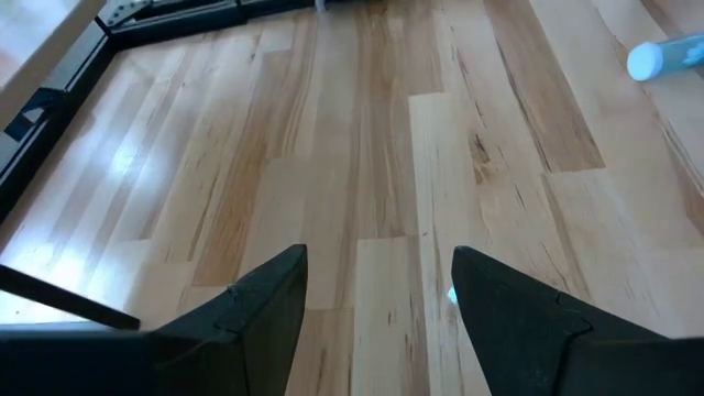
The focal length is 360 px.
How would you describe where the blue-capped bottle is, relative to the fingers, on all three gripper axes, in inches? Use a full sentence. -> Getting the fingertips onto the blue-capped bottle requires moving 8.4 in right, 2.6 in up and 7.4 in forward.
